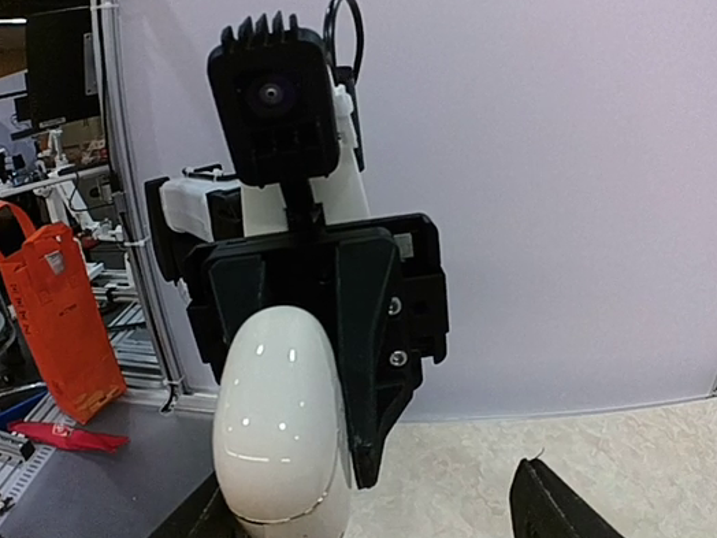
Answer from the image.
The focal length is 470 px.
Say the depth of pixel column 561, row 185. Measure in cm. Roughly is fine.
about 58 cm
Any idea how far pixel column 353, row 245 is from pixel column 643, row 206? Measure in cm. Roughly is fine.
about 60 cm
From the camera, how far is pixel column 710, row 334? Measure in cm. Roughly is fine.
about 65 cm
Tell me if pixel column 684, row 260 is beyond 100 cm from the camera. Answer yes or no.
no
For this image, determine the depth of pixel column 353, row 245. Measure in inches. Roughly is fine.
about 6 in
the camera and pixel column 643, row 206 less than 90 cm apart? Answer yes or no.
yes
